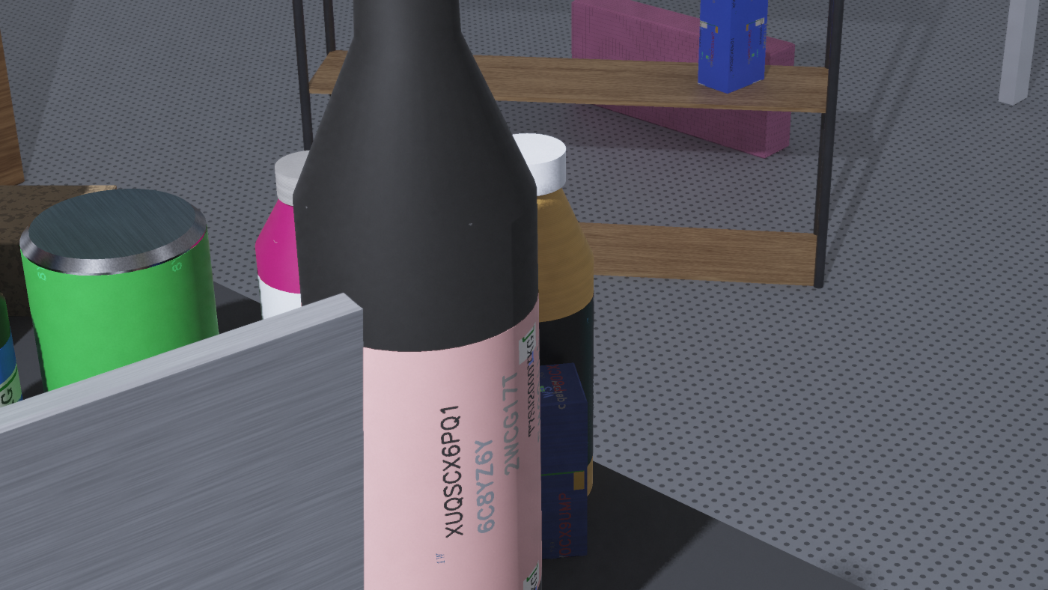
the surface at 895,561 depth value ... 6.9 feet.
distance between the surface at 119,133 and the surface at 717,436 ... 4.9 feet.
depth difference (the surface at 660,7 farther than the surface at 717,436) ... 5.2 feet.
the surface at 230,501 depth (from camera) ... 1.3 feet.
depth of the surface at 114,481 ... 1.3 feet.
